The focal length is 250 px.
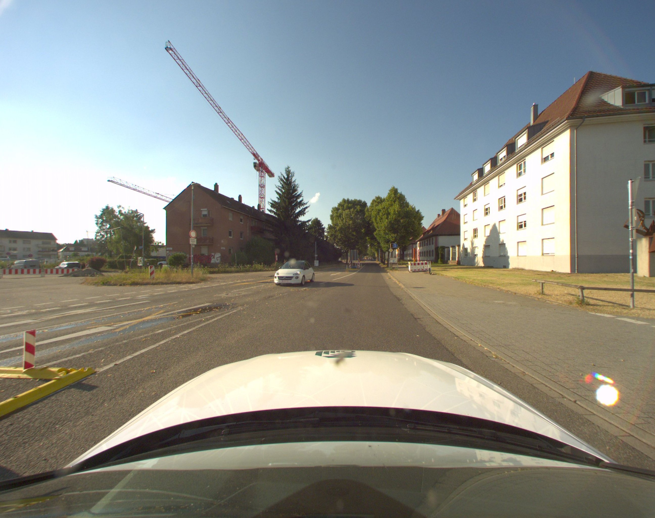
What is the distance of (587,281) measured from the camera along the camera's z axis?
45.6ft

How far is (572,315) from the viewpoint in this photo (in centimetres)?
641

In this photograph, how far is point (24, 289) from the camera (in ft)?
49.5

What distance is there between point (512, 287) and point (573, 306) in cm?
402

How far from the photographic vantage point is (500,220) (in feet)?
95.7

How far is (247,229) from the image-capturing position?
44187 millimetres

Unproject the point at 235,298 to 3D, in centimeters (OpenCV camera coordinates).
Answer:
(-390, 161, 990)

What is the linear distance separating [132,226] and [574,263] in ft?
233

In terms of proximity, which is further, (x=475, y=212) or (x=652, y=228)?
(x=475, y=212)

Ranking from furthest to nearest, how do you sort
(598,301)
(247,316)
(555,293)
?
(555,293)
(598,301)
(247,316)

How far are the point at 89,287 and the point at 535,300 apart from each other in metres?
24.0

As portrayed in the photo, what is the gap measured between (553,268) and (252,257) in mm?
36257

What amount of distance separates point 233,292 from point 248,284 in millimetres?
3826

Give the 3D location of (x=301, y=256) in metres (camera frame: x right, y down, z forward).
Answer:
(-5.57, -0.27, 45.14)

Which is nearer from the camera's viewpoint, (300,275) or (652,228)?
(300,275)

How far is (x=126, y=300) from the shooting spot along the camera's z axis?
967 centimetres

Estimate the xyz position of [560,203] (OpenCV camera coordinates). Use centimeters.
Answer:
(1850, -432, 1987)

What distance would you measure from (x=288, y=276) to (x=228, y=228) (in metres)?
28.6

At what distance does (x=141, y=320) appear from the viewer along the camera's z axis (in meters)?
6.23

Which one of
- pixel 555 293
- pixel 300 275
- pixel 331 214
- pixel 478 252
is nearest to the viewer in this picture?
pixel 555 293

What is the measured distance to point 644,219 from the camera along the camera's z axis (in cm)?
1805

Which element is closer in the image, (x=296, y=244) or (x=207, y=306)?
(x=207, y=306)

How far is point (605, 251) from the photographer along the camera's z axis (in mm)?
18444
